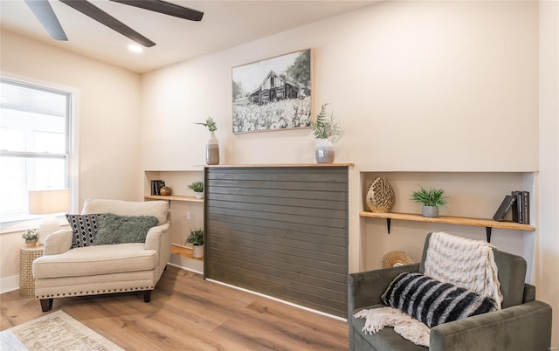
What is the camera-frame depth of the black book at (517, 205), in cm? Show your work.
Edge pixels: (517, 190), (517, 222)
Actual size parallel to the image plane ≈ 23.1 cm
Apparent size = 222 − 190 = 32 px
Focal length ≈ 260 px
Distance = focal length × actual size / apparent size = 260 × 23.1 / 32 = 187.7 cm
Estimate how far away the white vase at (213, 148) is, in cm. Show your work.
Edge pixels: (212, 130), (212, 165)
Actual size parallel to the image plane ≈ 41.0 cm
Apparent size = 165 − 130 = 35 px
Distance = focal length × actual size / apparent size = 260 × 41.0 / 35 = 304.6 cm
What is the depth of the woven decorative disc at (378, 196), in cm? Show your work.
Edge pixels: (380, 175), (380, 213)
Actual size parallel to the image plane ≈ 33.3 cm
Apparent size = 213 − 175 = 38 px
Distance = focal length × actual size / apparent size = 260 × 33.3 / 38 = 227.8 cm
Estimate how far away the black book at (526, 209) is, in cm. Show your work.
Edge pixels: (526, 191), (526, 224)
Actual size parallel to the image plane ≈ 23.6 cm
Apparent size = 224 − 191 = 33 px
Distance = focal length × actual size / apparent size = 260 × 23.6 / 33 = 185.9 cm
